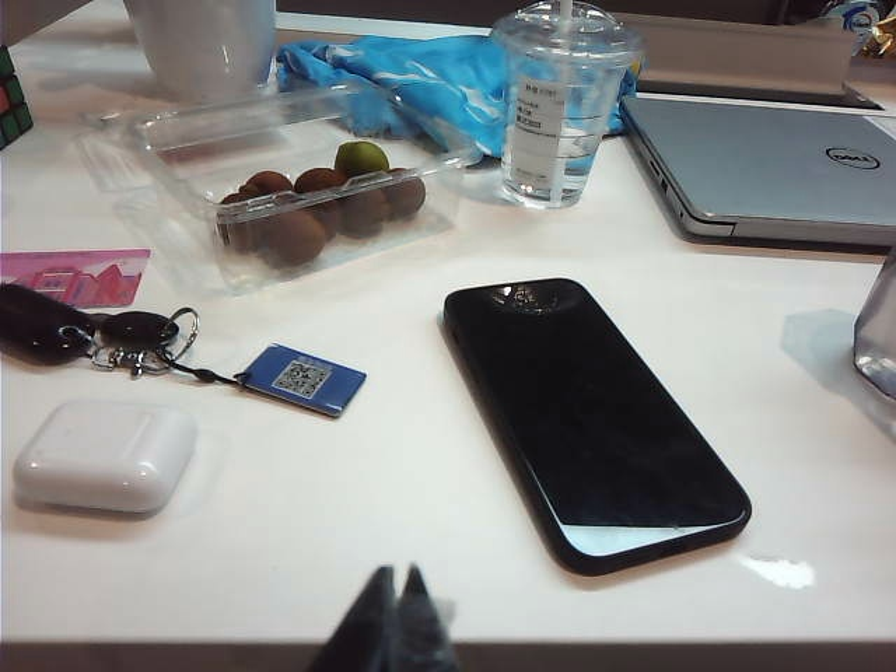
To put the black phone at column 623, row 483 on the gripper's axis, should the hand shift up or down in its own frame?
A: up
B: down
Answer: B
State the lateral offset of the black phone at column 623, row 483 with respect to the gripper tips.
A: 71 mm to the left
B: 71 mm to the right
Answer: B
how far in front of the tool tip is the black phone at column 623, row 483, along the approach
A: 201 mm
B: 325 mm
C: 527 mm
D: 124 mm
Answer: D
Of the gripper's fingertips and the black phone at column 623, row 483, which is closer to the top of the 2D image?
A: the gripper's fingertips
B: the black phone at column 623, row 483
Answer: B
